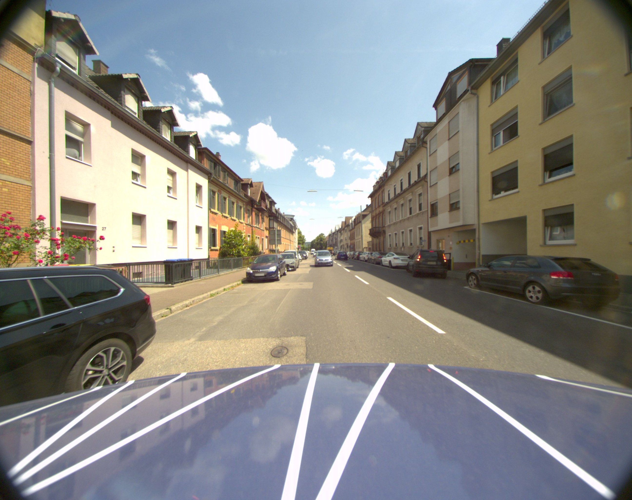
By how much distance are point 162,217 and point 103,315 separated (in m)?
12.5

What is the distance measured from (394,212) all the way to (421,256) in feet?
61.5

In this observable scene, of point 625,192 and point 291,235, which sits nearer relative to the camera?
point 625,192

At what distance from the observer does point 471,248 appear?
16663 mm

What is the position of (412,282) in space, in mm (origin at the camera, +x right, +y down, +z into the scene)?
(5037, 1553, 11670)

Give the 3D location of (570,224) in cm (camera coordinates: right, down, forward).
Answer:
(1037, -114, 908)

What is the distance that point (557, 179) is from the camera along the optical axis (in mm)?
9508

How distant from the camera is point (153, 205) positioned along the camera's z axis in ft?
39.7

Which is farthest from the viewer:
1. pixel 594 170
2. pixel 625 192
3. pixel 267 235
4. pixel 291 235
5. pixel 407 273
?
pixel 291 235

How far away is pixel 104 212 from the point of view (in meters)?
9.29

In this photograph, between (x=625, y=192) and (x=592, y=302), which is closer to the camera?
(x=592, y=302)

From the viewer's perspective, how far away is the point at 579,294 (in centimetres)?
557

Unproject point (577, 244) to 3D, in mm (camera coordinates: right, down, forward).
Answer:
(10178, -334, 8688)

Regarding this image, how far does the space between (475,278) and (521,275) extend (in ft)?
6.22

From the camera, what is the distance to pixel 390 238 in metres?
32.1

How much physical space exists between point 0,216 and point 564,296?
15.6 meters

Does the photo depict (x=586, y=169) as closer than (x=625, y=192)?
No

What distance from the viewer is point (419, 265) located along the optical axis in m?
12.4

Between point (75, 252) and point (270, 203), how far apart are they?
36823 mm

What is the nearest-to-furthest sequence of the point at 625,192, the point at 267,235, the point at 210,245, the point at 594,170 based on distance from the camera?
the point at 625,192 → the point at 594,170 → the point at 210,245 → the point at 267,235

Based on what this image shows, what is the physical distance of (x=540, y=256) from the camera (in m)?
10.1

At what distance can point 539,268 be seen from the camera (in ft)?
21.0

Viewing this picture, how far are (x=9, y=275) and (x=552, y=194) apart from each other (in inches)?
727
